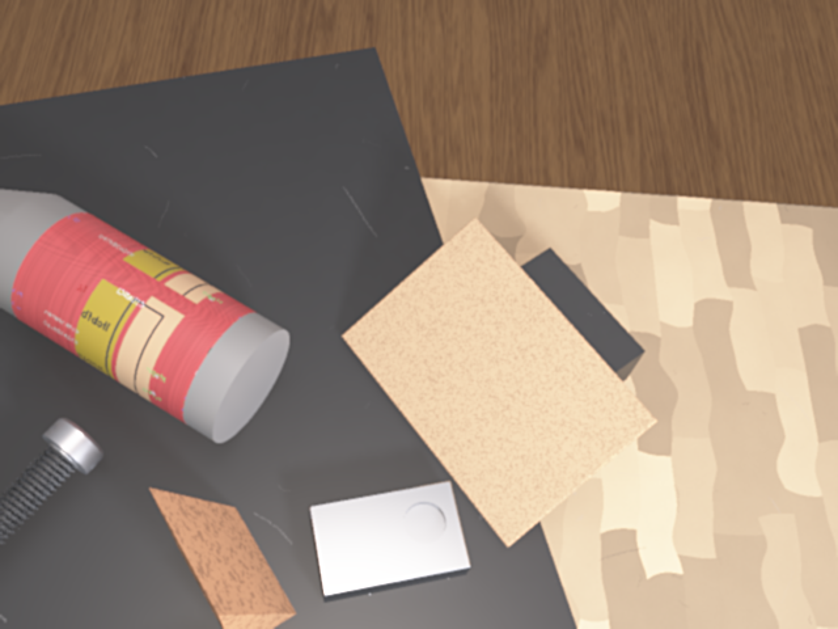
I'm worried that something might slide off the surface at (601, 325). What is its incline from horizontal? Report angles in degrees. 0
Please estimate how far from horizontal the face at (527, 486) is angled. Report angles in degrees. 27
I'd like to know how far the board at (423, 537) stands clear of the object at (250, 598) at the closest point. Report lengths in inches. 0.5
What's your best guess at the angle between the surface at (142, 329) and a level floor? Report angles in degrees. 25
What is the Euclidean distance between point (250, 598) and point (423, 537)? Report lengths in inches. 3.2
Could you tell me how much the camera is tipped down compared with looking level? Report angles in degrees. 62
